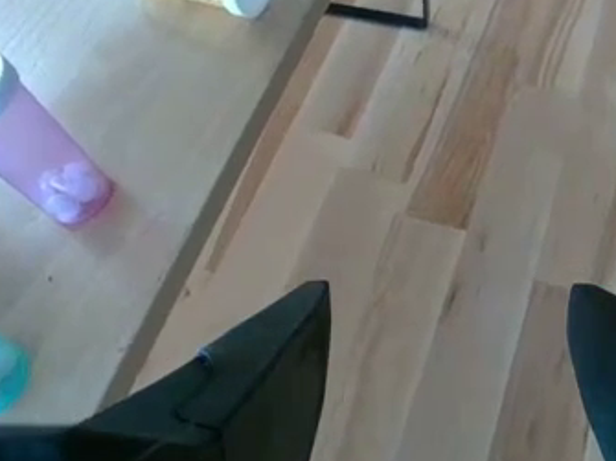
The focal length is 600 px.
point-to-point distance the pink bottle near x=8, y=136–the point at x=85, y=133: 6 centimetres
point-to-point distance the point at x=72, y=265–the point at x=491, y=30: 33 centimetres
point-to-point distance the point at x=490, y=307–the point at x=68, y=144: 22 centimetres
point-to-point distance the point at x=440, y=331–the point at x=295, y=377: 25 centimetres
